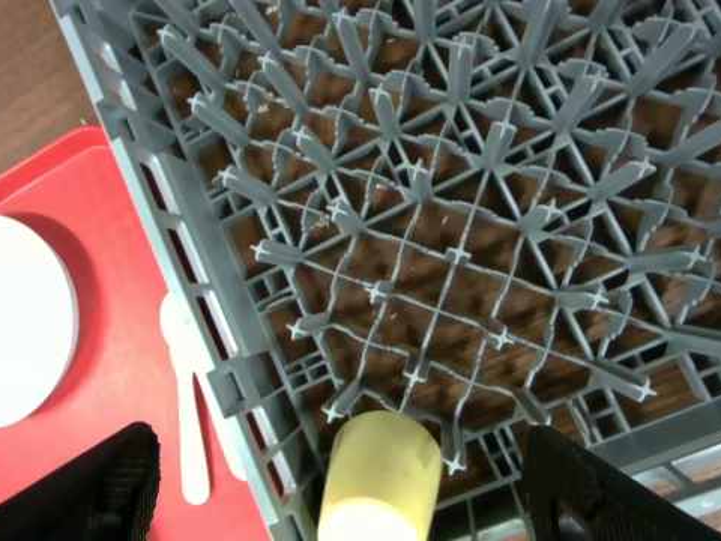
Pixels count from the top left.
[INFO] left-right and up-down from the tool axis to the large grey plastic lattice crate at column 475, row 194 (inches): right: 3.8, down: 1.0
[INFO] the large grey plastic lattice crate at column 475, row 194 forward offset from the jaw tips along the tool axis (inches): 10.8
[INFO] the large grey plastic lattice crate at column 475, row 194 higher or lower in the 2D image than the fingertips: higher
